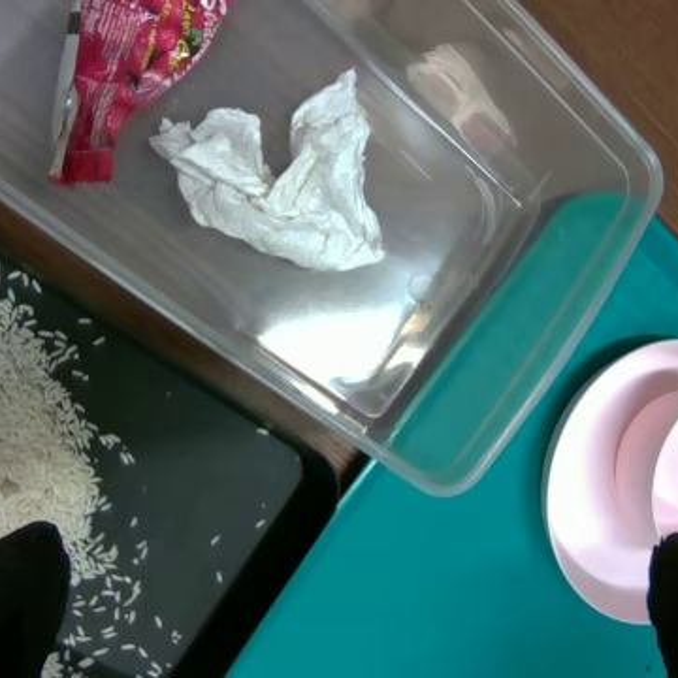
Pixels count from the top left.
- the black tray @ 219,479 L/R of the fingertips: Left
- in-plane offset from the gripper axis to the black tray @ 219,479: Left 7.7cm, down 13.9cm
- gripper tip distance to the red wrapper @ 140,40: 26.9cm
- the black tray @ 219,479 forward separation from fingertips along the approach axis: 19.1cm
